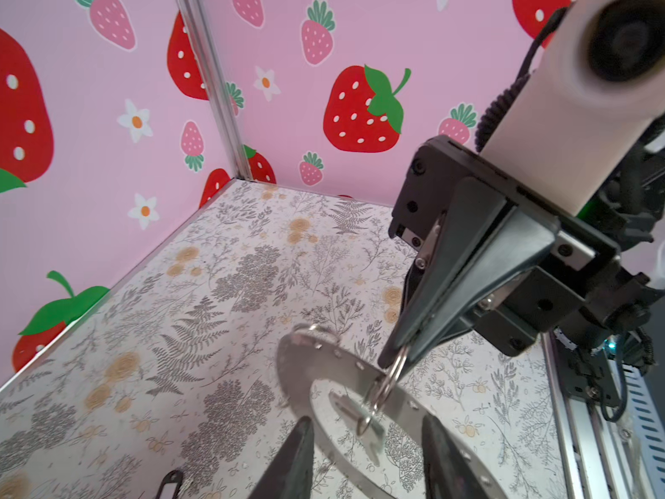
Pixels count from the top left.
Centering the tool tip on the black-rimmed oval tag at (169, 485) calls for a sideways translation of 21.9 centimeters left.
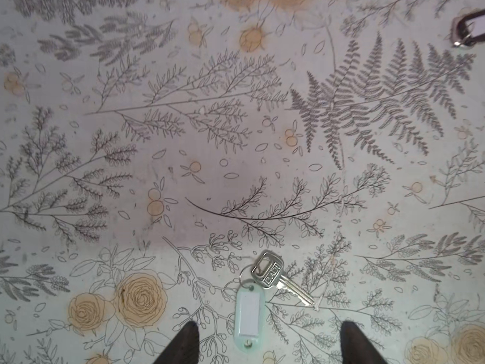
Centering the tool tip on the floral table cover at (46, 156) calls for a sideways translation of 17.1 centimeters left.
